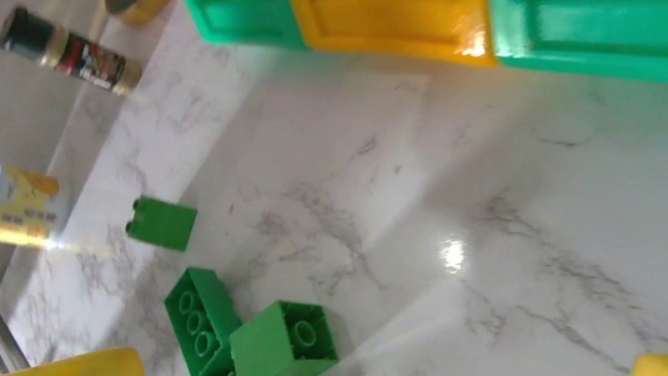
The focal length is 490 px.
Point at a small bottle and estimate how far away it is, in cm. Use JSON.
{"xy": [71, 53], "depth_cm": 42.9}
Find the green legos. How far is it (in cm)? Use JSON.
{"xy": [284, 346], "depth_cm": 22.5}
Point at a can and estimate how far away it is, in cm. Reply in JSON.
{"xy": [21, 206], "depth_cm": 45.8}
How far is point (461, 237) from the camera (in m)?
0.221
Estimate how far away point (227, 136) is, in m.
0.355
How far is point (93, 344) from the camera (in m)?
0.394
